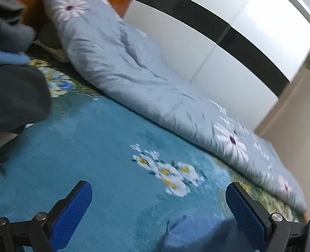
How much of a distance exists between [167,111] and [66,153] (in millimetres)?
385

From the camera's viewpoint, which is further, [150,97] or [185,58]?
[185,58]

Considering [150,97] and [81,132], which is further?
[150,97]

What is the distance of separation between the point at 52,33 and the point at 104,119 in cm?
48.9

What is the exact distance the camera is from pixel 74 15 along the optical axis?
476 mm

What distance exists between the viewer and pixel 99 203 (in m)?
0.246

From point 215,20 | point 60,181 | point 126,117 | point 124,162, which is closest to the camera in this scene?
point 60,181

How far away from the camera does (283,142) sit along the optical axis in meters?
2.141

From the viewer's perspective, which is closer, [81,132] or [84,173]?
[84,173]

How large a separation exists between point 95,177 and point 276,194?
2.698ft

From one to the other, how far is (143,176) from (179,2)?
1.752 m

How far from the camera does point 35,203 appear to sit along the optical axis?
177 mm

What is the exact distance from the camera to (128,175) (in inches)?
13.20

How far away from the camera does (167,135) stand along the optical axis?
559mm

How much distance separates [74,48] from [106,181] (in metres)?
0.491

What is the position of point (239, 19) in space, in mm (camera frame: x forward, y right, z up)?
(1293, 888, 1146)

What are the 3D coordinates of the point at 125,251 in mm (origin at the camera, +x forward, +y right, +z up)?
(192, -45, -190)

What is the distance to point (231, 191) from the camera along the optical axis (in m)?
0.096

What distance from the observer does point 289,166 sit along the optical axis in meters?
1.775

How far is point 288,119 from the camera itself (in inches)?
87.07

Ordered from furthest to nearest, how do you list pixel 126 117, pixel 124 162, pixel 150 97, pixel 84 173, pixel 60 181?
1. pixel 150 97
2. pixel 126 117
3. pixel 124 162
4. pixel 84 173
5. pixel 60 181

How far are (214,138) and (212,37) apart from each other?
52.88 inches

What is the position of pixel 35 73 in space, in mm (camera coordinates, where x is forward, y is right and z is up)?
(180, -170, 77)
